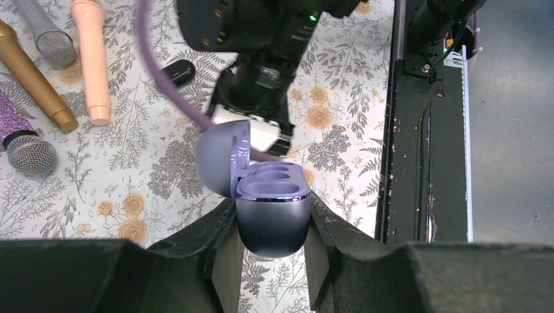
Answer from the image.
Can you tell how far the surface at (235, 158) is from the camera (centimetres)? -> 12 cm
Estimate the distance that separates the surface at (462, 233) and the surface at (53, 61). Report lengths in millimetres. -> 678 mm
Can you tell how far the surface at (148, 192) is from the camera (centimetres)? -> 40 cm
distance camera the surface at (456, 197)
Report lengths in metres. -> 0.43 m
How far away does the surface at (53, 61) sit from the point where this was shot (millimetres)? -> 436 mm
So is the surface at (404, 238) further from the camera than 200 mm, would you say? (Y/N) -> Y
